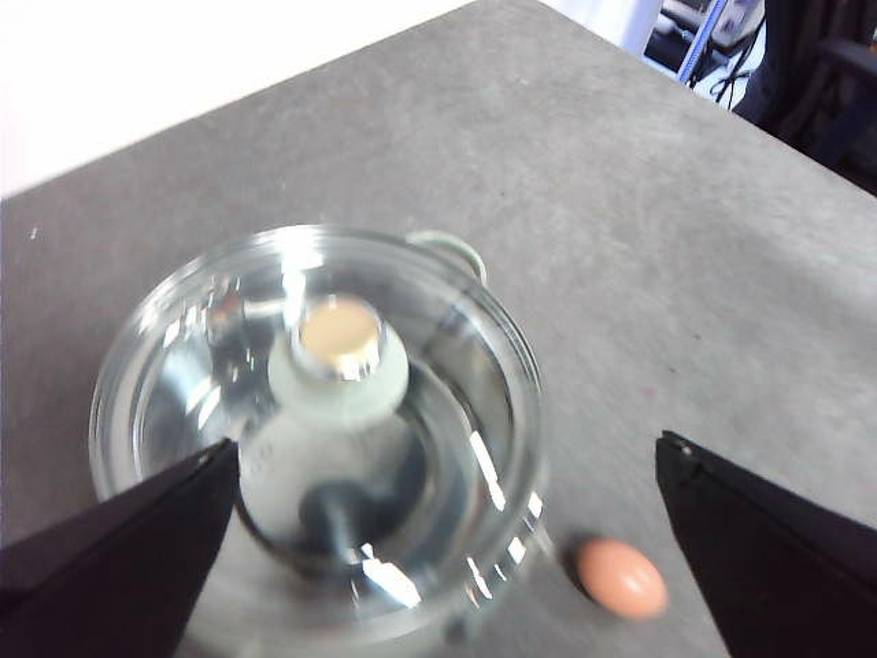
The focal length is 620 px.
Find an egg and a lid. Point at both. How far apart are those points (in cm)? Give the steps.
Egg: at (617, 575), depth: about 41.1 cm
Lid: at (370, 380), depth: about 31.1 cm
Difference across the image: about 20.3 cm
Depth difference = 41.1 - 31.1 = 10.0 cm
Total distance = sqrt(difference across the image^2 + depth difference^2) = sqrt(20.3^2 + 10.0^2) = 22.6 cm
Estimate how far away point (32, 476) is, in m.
0.43
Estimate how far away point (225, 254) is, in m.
0.39
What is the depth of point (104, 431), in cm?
31.6
